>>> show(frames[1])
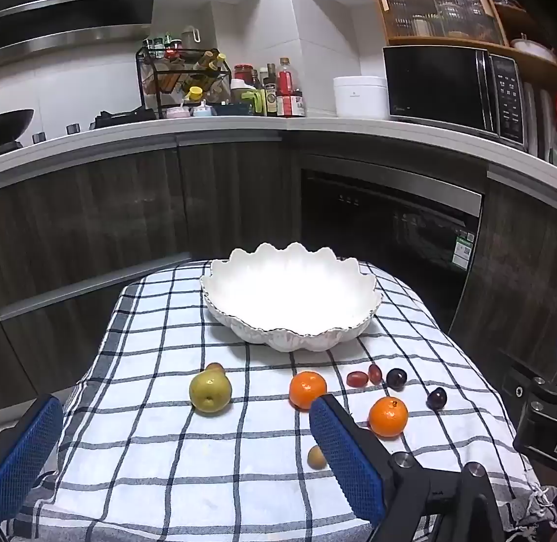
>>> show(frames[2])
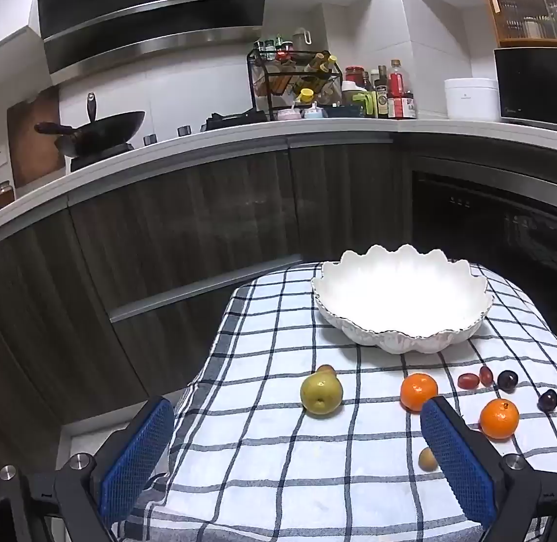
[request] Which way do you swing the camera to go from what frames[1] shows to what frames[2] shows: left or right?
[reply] Left.
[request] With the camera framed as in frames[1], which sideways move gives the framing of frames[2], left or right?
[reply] Left.
